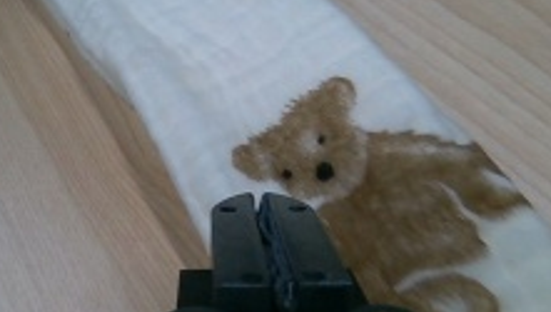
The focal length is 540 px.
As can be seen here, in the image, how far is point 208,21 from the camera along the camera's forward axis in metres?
0.185

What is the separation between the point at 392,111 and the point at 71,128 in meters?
0.097

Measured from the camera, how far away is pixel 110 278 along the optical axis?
0.453 ft

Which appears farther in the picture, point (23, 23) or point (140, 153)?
point (23, 23)

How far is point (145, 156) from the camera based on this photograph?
15.9 centimetres

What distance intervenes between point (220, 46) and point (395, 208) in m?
0.081

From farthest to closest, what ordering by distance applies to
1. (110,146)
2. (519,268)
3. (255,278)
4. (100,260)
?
1. (110,146)
2. (100,260)
3. (519,268)
4. (255,278)

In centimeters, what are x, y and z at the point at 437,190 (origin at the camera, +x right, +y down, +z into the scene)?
(3.8, 0.9, 13.5)

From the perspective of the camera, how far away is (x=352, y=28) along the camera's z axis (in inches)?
7.08

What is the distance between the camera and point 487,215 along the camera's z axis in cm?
12.8

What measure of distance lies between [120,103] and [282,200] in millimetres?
88

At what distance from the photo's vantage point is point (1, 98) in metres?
0.173

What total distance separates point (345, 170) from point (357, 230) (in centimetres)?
1.9

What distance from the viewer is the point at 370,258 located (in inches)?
4.97

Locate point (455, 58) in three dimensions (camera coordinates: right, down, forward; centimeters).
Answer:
(5.4, -2.9, 17.6)

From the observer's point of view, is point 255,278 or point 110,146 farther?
point 110,146

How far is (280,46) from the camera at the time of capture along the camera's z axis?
0.179 m

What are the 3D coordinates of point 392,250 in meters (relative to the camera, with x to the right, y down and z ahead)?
(0.026, 0.022, 0.127)

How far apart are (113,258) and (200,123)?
48 millimetres

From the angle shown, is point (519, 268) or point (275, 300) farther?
point (519, 268)

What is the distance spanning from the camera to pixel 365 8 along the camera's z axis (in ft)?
0.620

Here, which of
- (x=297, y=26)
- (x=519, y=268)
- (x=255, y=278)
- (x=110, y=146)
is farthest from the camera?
(x=297, y=26)

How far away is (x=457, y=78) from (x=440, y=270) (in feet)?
0.236
